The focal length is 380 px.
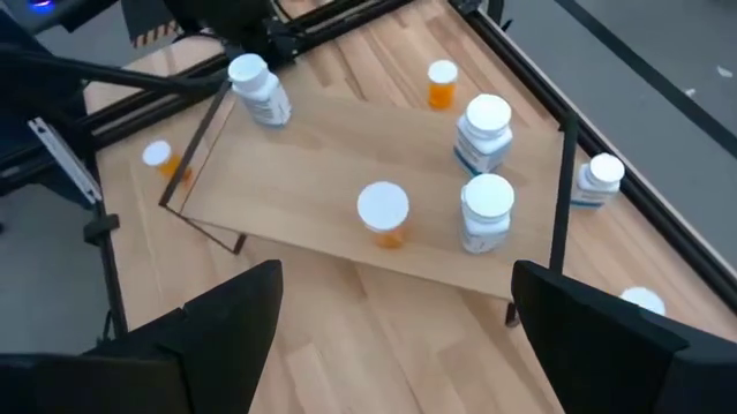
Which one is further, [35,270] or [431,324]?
[35,270]

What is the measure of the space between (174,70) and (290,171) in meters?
0.48

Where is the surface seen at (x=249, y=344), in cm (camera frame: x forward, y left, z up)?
(8.3, 2.7, -3.1)

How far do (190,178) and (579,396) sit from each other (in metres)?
0.46

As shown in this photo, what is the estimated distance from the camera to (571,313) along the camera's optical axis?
8.0 cm

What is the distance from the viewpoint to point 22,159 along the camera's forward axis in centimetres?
68.3

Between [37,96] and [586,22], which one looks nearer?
[37,96]

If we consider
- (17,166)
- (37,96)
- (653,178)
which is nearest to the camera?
(37,96)

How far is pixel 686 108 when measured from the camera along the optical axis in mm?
1475

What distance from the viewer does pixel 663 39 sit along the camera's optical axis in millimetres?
1618

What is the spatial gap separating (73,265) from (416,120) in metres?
1.76

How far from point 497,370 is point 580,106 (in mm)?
1442

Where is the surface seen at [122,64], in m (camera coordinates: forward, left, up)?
(1.988, 1.322, 0.770)

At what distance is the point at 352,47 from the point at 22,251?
182.9 centimetres

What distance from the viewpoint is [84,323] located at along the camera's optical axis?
4.758ft

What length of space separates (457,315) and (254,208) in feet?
0.95

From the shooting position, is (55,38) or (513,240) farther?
(55,38)

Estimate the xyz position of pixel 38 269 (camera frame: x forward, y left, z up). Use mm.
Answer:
(1580, 1418, -268)

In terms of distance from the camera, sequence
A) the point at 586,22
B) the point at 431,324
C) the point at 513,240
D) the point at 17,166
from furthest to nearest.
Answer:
the point at 586,22 → the point at 17,166 → the point at 431,324 → the point at 513,240

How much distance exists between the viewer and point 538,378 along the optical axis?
446 mm

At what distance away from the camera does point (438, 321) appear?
48.8cm

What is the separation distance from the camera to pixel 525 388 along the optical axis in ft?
1.46

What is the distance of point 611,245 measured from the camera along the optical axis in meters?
0.50
